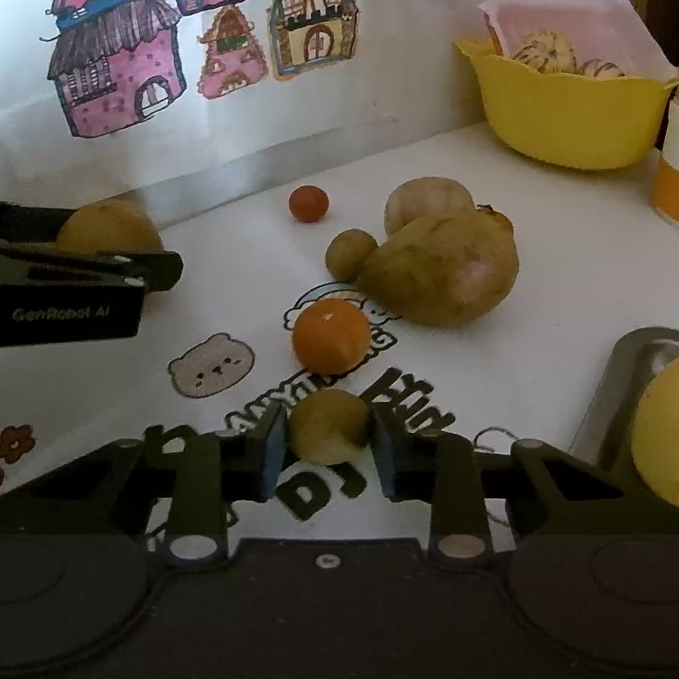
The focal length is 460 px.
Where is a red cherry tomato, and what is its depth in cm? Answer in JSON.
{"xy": [308, 203], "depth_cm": 28.0}
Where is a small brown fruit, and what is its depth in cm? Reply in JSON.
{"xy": [351, 252], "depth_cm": 22.8}
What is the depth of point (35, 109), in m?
0.195
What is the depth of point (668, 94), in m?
0.258
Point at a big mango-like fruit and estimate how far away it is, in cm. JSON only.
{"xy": [440, 272], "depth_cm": 18.5}
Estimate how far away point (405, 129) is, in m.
0.386
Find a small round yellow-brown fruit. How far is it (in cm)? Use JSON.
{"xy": [328, 425], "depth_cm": 13.0}
